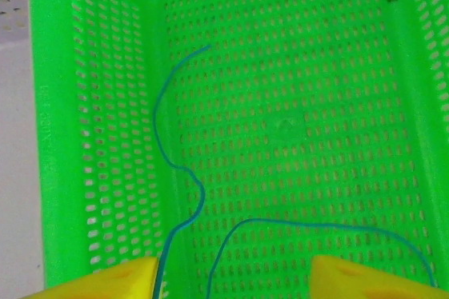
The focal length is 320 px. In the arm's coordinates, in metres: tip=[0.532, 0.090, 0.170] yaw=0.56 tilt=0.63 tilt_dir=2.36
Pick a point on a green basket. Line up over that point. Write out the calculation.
Green basket: pixel (334, 103)
Where the gripper would land: (265, 231)
Gap right in the image ≈ 0.054 m
Gap up in the image ≈ 0.094 m
Image right, in the arm's axes = (cos(yaw), sin(yaw)) = (cos(0.56), sin(0.56)) = (0.847, 0.531)
Image up, in the arm's axes = (-sin(yaw), cos(yaw)) = (-0.531, 0.847)
Move = gap right × image right + gap up × image up = 0.054 × (0.847, 0.531) + 0.094 × (-0.531, 0.847) = (-0.004, 0.108) m
Target = tip + move = (0.532, 0.090) + (-0.004, 0.108) = (0.528, 0.198) m
Distance to move = √((-0.004)² + 0.108²) = 0.108 m
Lined up already (within 0.02 m)? 0.108 ≥ 0.02, so no
